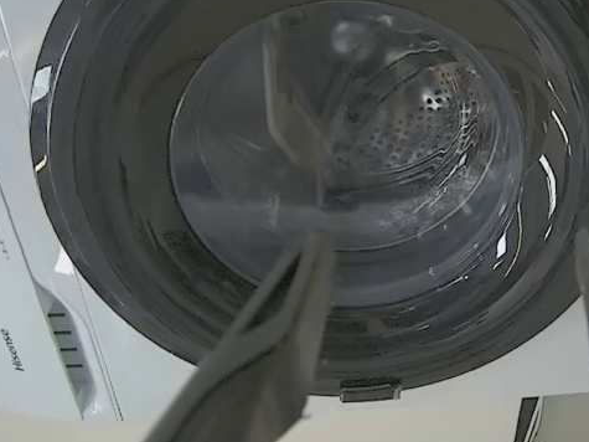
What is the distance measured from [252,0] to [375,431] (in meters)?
1.46

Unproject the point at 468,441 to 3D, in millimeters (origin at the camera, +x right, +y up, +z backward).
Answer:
(489, -635, -1721)

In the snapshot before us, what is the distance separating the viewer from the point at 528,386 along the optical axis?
2.308ft

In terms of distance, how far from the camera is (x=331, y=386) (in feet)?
2.19

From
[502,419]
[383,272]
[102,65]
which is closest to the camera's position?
[102,65]

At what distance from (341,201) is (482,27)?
237 mm

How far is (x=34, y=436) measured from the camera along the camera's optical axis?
1527 mm

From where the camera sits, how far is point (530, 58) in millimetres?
475

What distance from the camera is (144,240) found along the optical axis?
60.0 cm

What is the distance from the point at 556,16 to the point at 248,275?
385mm

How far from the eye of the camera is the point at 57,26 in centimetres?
48.6

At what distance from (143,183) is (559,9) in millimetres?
380

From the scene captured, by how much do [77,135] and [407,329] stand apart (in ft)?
1.18

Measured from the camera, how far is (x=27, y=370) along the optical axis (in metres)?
0.75

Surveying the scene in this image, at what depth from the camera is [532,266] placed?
0.58 m

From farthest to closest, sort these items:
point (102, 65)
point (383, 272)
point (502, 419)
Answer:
point (502, 419)
point (383, 272)
point (102, 65)

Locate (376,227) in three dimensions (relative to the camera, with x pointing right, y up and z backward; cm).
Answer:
(8.4, -0.7, -64.5)

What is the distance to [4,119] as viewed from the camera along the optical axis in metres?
0.58

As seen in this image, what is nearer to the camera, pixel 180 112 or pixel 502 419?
pixel 180 112

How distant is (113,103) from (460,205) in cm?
32.3

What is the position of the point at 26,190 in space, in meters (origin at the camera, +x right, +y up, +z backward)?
(-0.232, 0.029, -0.613)

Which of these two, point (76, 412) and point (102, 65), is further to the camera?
point (76, 412)
